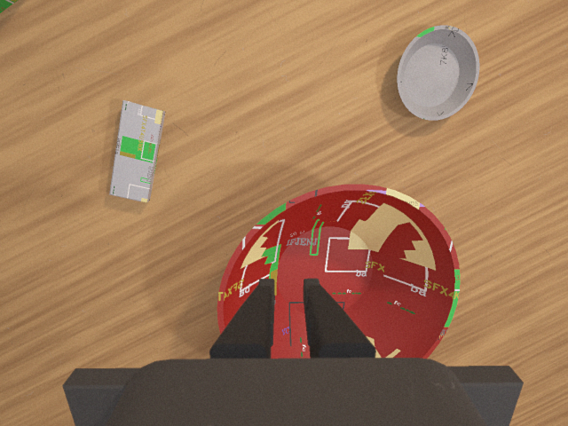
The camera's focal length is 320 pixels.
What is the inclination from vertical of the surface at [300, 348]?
42°.
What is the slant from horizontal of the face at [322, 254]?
0°.
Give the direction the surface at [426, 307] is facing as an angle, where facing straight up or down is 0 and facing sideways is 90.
53°.
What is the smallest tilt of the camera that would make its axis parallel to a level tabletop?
72°.
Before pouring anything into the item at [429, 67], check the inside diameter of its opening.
0.052 m.
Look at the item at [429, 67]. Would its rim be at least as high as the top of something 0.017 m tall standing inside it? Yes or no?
No.
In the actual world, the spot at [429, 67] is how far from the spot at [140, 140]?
0.192 m.
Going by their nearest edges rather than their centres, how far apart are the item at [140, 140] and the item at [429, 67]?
0.147 m.
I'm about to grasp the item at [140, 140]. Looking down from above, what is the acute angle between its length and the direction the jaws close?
74°.
